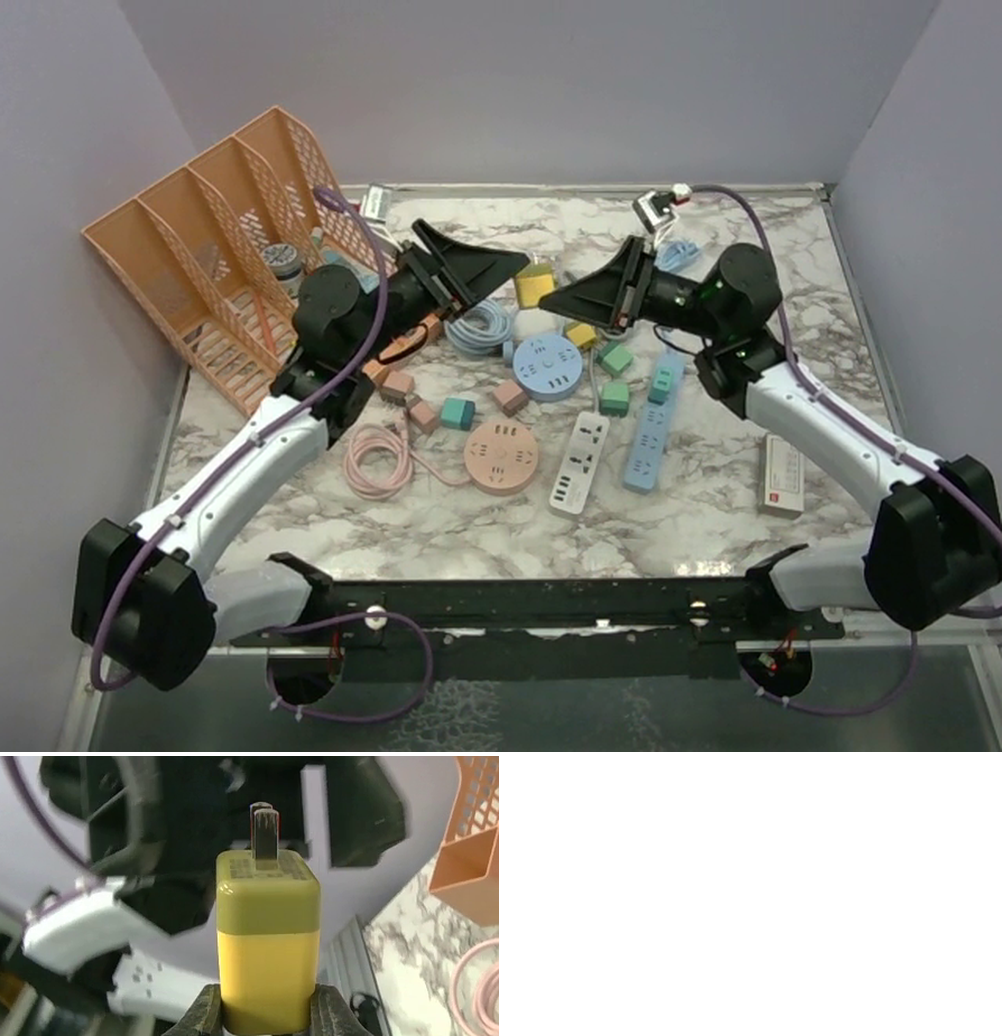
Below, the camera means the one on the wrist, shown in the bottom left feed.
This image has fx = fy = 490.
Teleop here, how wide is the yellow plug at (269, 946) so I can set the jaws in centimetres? 2.6
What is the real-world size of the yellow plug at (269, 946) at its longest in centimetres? 6.1
